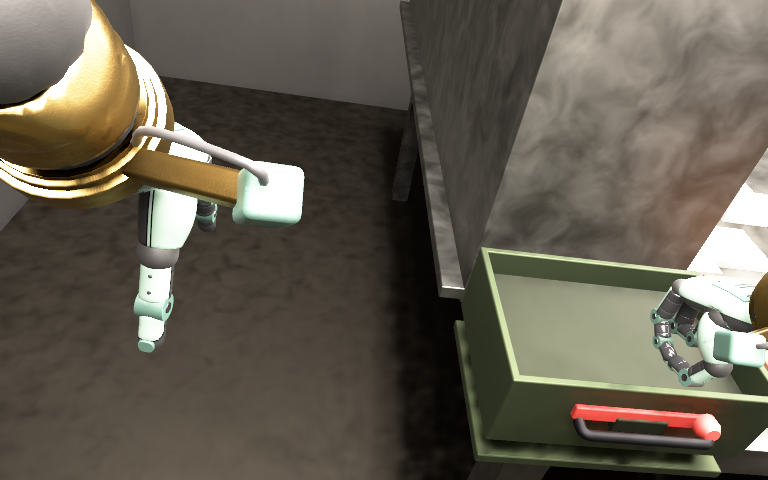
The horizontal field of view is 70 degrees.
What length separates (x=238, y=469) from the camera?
1222 millimetres

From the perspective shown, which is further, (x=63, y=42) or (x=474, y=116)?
(x=474, y=116)

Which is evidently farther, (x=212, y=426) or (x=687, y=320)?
(x=212, y=426)

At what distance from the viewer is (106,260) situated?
1.659 m

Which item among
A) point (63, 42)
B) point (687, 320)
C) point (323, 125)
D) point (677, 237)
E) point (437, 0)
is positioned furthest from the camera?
point (323, 125)

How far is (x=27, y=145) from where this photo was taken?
158mm

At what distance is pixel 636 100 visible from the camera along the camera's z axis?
0.565 metres

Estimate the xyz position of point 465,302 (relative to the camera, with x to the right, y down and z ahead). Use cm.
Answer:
(9.5, 7.3, 63.8)

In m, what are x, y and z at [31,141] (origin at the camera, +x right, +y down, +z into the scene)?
(-0.100, -0.028, 0.156)

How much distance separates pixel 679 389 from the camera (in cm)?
48.5

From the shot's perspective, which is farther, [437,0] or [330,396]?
[330,396]

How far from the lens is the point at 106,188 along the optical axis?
0.192 m

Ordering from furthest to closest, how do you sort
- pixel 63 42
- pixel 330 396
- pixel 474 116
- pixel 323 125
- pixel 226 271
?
pixel 323 125, pixel 226 271, pixel 330 396, pixel 474 116, pixel 63 42

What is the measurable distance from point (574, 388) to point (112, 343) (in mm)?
1302

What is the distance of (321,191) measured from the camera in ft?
6.983

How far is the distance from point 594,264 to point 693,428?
190 mm

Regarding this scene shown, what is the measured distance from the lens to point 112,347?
142.0 cm

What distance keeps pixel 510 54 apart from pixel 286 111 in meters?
2.096

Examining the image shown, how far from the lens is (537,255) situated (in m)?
0.608

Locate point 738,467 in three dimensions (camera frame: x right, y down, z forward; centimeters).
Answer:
(41.0, 26.3, 63.6)

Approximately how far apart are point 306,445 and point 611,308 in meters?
0.908

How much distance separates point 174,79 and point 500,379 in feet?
8.619

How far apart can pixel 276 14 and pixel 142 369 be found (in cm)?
177.8
